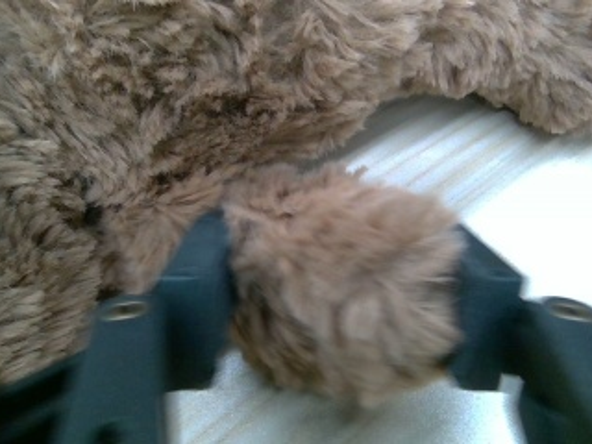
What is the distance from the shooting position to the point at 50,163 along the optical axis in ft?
0.358

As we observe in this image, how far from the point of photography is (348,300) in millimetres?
79

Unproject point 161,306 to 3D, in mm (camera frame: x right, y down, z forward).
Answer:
(-25, 15, 73)

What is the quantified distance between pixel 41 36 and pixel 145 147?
35mm

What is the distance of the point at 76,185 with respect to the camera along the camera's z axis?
114 mm

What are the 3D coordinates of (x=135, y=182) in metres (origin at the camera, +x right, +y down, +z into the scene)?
(-0.046, -0.011, 0.114)

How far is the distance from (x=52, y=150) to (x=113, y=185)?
0.018m

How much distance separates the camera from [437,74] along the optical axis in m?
0.146

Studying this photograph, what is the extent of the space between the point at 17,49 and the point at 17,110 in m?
0.015

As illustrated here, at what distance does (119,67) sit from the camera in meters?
0.101

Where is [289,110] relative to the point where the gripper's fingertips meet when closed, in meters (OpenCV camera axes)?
(-0.010, -0.041, 0.008)

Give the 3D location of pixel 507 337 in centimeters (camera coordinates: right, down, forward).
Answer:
(4.2, 2.3, 8.0)

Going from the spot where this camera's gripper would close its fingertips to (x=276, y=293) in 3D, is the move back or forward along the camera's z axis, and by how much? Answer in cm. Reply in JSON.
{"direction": "back", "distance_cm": 3.0}

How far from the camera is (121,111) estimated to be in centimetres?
11.0

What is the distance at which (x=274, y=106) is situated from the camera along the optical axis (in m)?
0.119

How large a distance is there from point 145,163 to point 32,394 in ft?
0.226

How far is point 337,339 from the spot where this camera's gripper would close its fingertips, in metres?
0.039

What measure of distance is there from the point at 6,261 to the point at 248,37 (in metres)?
0.085

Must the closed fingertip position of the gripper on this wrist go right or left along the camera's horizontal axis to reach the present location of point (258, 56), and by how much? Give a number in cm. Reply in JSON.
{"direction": "left", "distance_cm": 1.8}

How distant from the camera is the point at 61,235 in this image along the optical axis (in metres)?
0.110

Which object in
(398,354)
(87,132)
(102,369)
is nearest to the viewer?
(102,369)

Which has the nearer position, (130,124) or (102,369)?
(102,369)

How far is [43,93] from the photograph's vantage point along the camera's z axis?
0.339ft

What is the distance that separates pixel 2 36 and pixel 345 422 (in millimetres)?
122

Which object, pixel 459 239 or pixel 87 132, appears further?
pixel 87 132

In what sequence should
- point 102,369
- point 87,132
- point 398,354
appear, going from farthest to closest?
point 87,132 > point 398,354 > point 102,369

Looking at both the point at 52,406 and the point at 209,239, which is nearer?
the point at 52,406
